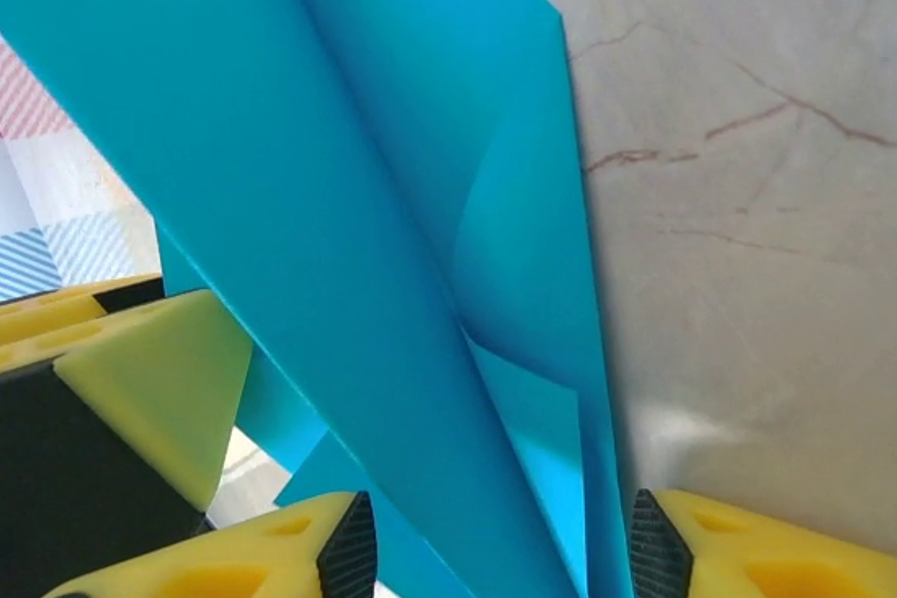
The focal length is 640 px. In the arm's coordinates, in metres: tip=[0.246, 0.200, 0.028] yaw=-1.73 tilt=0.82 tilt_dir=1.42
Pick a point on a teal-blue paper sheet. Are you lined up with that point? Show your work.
Teal-blue paper sheet: pixel (316, 74)
Going straight down, the gripper lands at: (573, 471)
Error right in the image ≈ -0.043 m
Error up in the image ≈ 0.058 m
Image right, in the arm's axes = (cos(yaw), sin(yaw)) = (cos(-1.73), sin(-1.73)) = (-0.159, -0.987)
Image up, in the arm's axes = (-sin(yaw), cos(yaw)) = (0.987, -0.159)
Move = error right * image right + error up * image up = -0.043 * (-0.159, -0.987) + 0.058 * (0.987, -0.159) = (0.064, 0.033) m
Target = tip + move = (0.246, 0.200) + (0.064, 0.033) = (0.310, 0.233) m
Length of the move = sqrt(0.064^2 + 0.033^2) = 0.072 m
Lined up (within 0.02 m)? 0.072 >= 0.02, so no
